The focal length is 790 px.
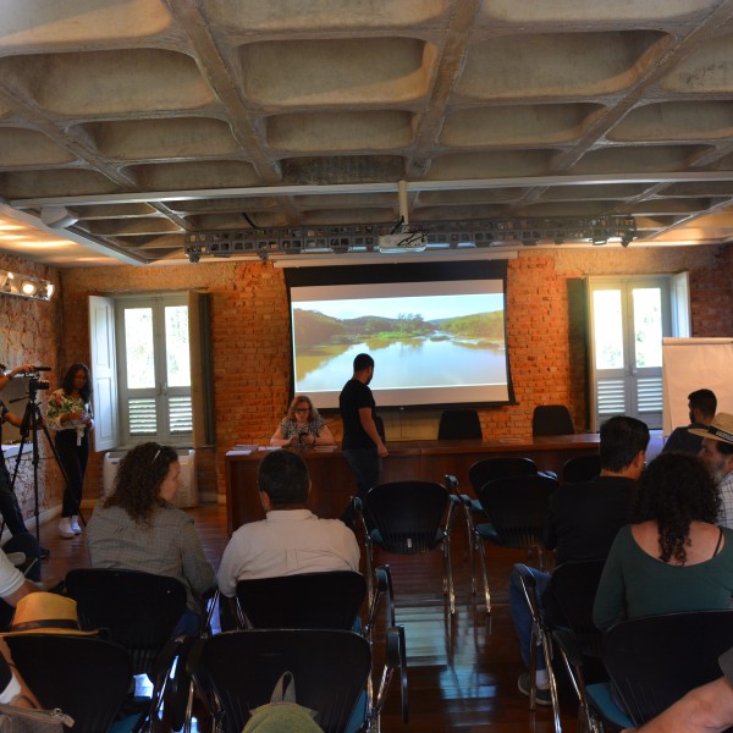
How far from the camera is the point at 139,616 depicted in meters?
2.97

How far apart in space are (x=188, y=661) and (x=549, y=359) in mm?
8165

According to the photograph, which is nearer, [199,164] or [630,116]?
[630,116]

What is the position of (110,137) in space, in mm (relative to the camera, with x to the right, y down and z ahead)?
(-1611, -1441, 4965)

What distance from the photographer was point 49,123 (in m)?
4.26

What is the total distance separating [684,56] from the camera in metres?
3.75

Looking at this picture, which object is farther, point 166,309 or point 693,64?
point 166,309

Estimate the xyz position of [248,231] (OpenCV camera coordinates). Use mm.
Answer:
(-1139, -1304, 7621)

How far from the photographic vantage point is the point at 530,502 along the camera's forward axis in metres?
4.96

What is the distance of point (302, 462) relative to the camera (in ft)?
10.8

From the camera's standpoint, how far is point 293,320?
985 centimetres

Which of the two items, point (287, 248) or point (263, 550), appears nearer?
point (263, 550)

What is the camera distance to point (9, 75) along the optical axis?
3.60m

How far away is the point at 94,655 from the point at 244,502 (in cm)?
528

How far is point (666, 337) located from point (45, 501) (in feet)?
24.4

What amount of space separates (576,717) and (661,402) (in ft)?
24.5

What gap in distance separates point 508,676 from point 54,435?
624 centimetres

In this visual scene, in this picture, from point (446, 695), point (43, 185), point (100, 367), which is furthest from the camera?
point (100, 367)

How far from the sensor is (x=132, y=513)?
324 cm

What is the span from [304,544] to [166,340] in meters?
7.54

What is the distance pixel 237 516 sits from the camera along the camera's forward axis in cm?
736

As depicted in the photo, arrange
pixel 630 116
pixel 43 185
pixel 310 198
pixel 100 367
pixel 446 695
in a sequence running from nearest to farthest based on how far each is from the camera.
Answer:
pixel 446 695, pixel 630 116, pixel 43 185, pixel 310 198, pixel 100 367

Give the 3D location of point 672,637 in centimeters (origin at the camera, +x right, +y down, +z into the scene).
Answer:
(85, 76, 220)
